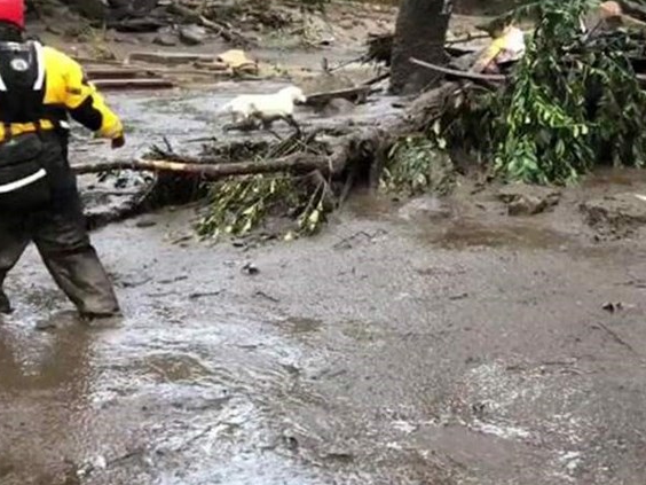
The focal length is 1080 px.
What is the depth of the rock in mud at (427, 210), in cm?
766.8
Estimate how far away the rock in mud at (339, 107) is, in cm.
1150.0
